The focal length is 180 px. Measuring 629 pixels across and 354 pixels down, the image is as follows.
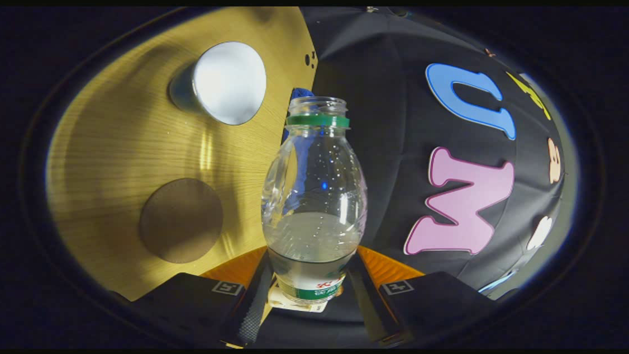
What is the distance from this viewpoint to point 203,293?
0.056 m

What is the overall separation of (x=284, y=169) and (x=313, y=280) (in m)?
0.085

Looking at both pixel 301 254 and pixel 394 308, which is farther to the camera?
pixel 301 254

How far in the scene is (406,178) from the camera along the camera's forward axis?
0.551 meters

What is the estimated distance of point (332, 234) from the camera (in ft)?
0.313

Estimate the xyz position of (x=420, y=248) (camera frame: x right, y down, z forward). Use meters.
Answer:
(0.366, 0.261, 0.503)

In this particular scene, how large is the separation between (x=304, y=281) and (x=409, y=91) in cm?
71.7

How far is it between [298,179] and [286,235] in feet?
0.116

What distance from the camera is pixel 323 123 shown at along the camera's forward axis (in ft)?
0.302

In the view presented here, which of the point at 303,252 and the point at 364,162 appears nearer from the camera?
the point at 303,252

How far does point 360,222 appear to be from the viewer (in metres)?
0.104

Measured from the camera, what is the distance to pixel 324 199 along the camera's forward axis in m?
0.092

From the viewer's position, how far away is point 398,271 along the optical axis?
0.092 metres

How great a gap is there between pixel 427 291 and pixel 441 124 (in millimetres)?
656

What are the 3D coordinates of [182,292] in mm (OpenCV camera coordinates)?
(-62, 60, 52)

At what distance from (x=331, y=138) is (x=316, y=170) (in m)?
0.022

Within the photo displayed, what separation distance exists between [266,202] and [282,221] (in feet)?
0.052

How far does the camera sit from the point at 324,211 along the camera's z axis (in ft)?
0.303

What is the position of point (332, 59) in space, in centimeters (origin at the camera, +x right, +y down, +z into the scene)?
(7.6, -52.2, 57.7)

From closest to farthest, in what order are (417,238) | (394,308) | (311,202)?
1. (394,308)
2. (311,202)
3. (417,238)

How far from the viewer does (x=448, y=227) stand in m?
0.464

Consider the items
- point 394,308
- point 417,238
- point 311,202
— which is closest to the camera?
point 394,308

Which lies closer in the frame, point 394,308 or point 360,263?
point 394,308
